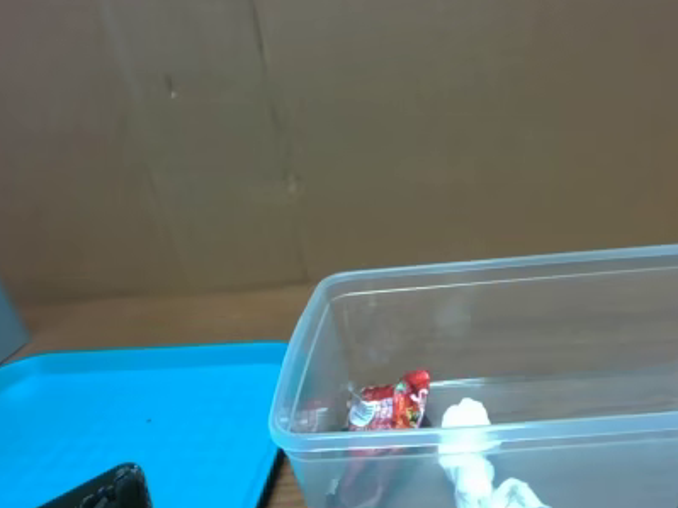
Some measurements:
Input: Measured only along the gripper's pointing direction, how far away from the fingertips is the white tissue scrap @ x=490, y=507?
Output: 0.138 metres forward.
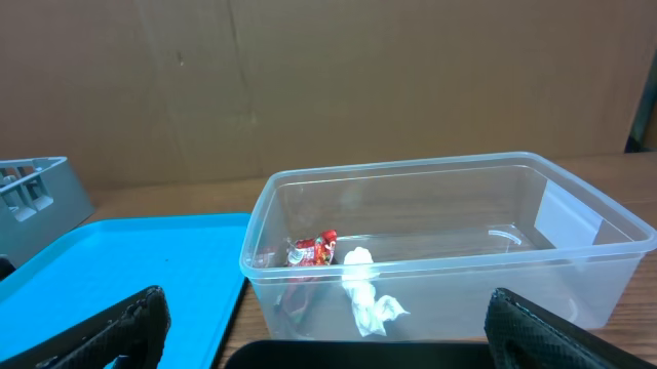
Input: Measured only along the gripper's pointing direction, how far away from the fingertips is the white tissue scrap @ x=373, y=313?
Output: 0.138 metres forward.
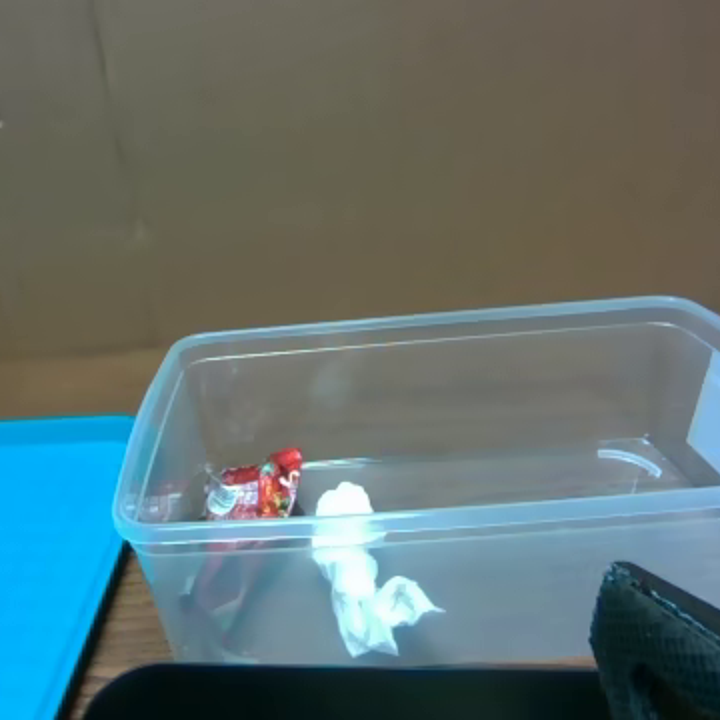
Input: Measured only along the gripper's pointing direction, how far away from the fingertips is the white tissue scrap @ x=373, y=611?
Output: 0.138 metres forward.
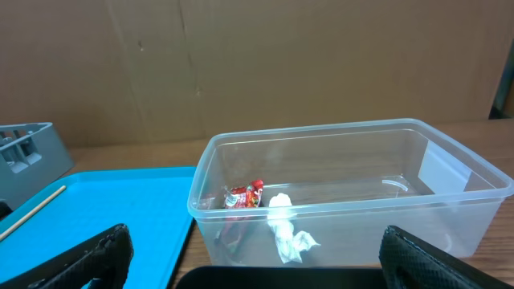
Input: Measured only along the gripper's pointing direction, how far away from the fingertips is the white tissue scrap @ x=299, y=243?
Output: 0.137 metres forward.
